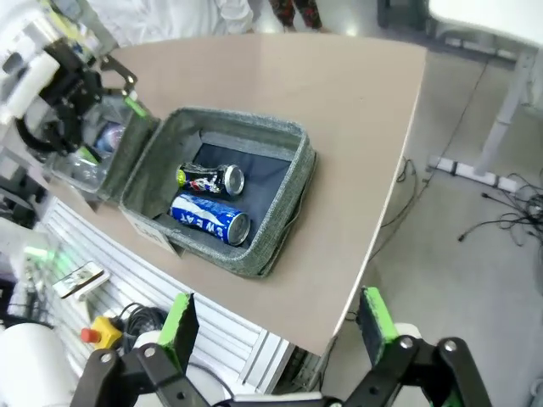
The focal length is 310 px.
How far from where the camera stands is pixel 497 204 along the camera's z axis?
3.649 ft

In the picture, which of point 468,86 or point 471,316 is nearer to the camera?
point 471,316

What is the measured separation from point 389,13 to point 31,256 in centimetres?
233.7

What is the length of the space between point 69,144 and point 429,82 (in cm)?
171.8

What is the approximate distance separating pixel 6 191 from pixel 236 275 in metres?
2.454

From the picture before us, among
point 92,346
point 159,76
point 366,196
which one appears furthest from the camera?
point 159,76

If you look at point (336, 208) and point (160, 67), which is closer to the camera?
point (336, 208)

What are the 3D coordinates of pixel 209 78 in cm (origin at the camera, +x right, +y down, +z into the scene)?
(-14.8, -31.5, 67.2)

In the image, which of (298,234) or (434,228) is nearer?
(298,234)

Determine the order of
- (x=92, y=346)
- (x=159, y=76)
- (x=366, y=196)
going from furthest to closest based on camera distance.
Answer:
(x=159, y=76) > (x=92, y=346) > (x=366, y=196)

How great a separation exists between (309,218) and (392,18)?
194.3cm

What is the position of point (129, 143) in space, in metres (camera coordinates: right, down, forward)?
(-0.287, -0.136, 0.564)

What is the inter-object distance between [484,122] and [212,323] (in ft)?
5.071

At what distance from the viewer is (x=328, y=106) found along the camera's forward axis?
0.524m

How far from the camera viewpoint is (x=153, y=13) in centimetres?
80.2

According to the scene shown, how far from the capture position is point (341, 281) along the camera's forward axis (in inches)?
16.07

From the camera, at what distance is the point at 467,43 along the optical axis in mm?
1429

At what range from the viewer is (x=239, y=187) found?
1.649 feet

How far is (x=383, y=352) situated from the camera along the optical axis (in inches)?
3.76

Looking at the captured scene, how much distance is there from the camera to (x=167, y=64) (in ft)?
2.522

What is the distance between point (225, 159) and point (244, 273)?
0.733 feet

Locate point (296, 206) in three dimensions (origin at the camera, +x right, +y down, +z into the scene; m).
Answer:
(0.037, -0.007, 0.454)

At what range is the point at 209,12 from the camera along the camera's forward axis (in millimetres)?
853
